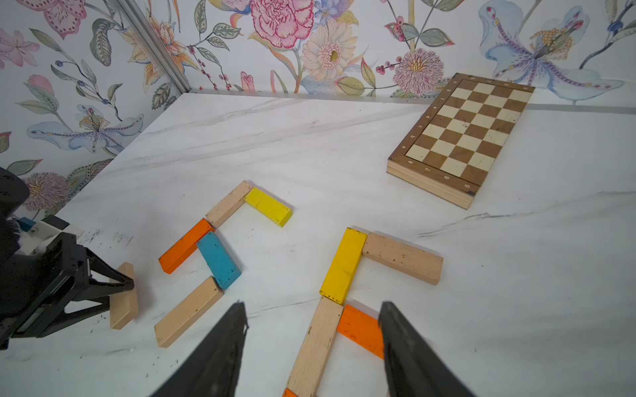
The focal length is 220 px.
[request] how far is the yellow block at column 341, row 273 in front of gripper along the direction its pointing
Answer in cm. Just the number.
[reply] 14.3
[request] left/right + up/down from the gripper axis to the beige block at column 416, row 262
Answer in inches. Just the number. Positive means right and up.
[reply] 4.9, -4.0
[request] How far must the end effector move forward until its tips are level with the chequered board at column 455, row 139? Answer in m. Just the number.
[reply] 0.270
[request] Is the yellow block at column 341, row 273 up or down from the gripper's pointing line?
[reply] down
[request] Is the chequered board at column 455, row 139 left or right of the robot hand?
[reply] right
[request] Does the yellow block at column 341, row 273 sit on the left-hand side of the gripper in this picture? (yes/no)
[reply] no
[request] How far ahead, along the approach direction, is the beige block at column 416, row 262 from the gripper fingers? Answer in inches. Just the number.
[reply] 5.5
